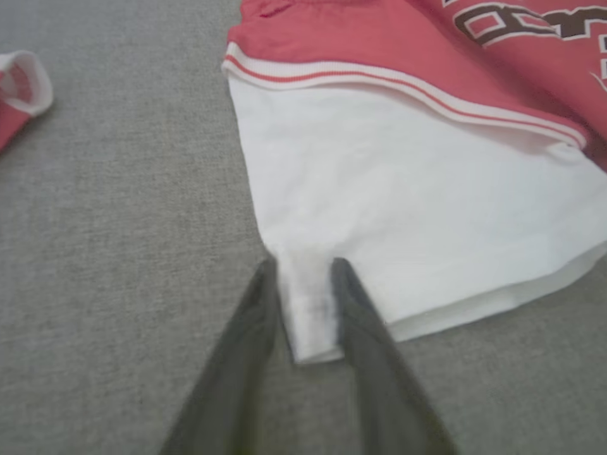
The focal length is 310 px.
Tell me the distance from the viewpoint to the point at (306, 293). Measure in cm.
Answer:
The camera is 9.4 cm from the point at (306, 293).
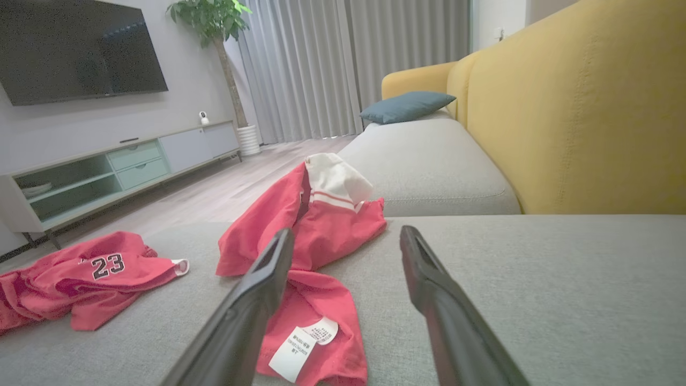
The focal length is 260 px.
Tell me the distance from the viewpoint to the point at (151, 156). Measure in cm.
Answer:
The camera is 215.2 cm from the point at (151, 156).
